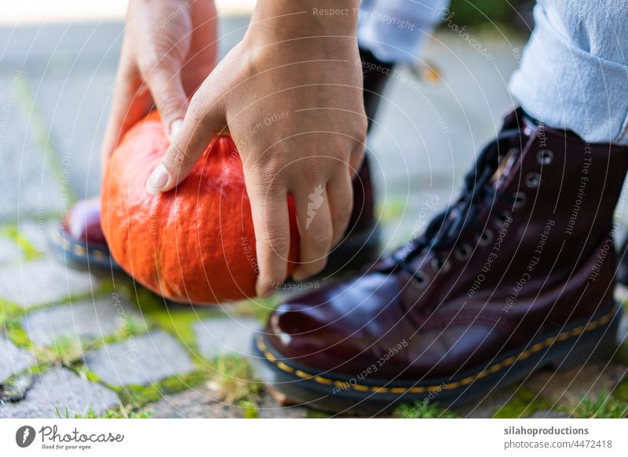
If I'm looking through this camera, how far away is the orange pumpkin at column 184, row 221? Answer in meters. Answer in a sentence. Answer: The orange pumpkin at column 184, row 221 has a depth from the camera of 0.691 m.
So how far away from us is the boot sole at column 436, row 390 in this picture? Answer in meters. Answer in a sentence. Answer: The camera sees the boot sole at column 436, row 390 at a depth of 0.772 m.
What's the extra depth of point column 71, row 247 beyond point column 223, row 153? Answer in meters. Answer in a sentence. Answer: With point column 223, row 153 set to zero depth, point column 71, row 247 sits at 0.185 m.
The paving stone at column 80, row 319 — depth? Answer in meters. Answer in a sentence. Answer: The paving stone at column 80, row 319 is at a depth of 0.845 m.
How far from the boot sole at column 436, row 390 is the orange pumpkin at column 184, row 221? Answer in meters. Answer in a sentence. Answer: The boot sole at column 436, row 390 lies at a distance from the orange pumpkin at column 184, row 221 of about 0.235 m.
